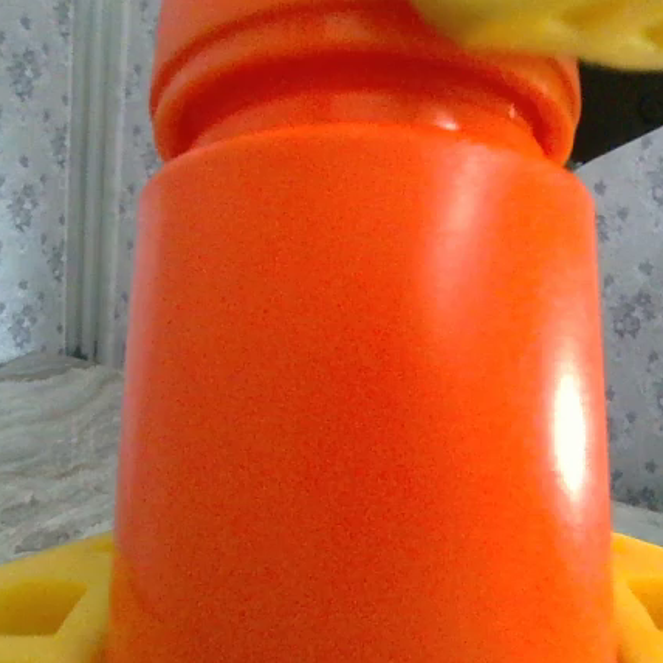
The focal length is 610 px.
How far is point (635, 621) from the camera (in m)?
0.06
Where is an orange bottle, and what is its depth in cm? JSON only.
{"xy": [363, 493], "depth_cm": 4.8}
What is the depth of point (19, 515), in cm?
41.7
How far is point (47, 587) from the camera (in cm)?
6.8
